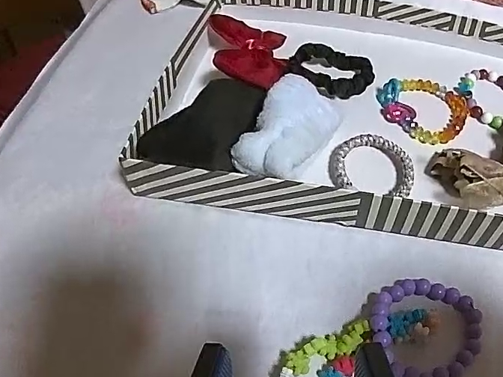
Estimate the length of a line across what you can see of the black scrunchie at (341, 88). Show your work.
Physical size ≈ 6.6 cm
Edge pixels: (289, 59), (370, 84)
Apparent size = √((370 − 289)² + (84 − 59)²) = 85 px
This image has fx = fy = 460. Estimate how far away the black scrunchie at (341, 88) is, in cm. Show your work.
Distance from the camera = focal length × physical size ÷ apparent size = 460 × 6.6 ÷ 85 = 35.7 cm
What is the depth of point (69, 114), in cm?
33.7
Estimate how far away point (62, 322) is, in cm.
24.2
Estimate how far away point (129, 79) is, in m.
0.360
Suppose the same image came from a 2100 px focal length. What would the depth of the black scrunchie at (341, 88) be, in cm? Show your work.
Distance from the camera = focal length × physical size ÷ apparent size = 2100 × 6.6 ÷ 85 = 163.1 cm
